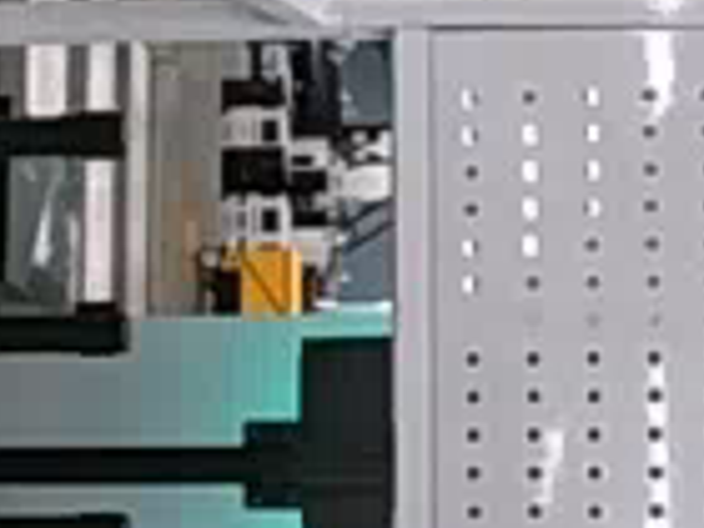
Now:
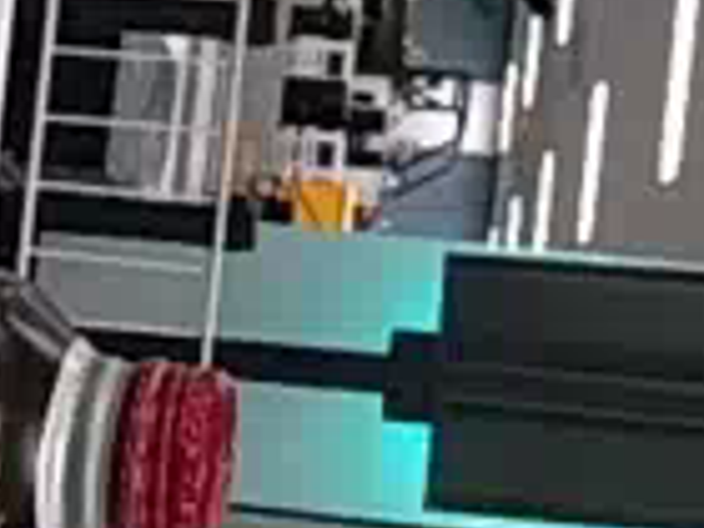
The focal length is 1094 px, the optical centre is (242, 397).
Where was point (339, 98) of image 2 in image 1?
[278, 163]
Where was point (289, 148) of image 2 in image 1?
[233, 217]
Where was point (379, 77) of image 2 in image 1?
[317, 138]
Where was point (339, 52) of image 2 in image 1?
[273, 119]
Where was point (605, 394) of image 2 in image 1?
hidden
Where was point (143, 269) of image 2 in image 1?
[47, 371]
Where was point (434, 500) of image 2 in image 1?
out of view
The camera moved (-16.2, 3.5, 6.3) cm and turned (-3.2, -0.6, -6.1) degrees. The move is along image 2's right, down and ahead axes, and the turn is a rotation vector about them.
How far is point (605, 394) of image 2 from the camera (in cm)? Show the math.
Same point in image 1: hidden, so can't triangulate
Estimated depth ~ 129.8 cm
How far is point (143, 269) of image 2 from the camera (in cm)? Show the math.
Same point in image 1: (47, 371)
Lens distortion: small
Corrected for the turn = (47, 371) rotated by (3.2, 0.6, 6.1) degrees = (65, 290)
Shift in x = 65 - 143 = -78 px
Pixels from centre = 65 - 242 = -177 px
Depth = (focal length * move right - pixels from centre * move ahead) / shift = (1094 * (-16.2) - (-177) * 6.3) / (-78) = (-17722.8 - (-1115.1)) / (-78) = -16607.7 / (-78) = 212.9 cm
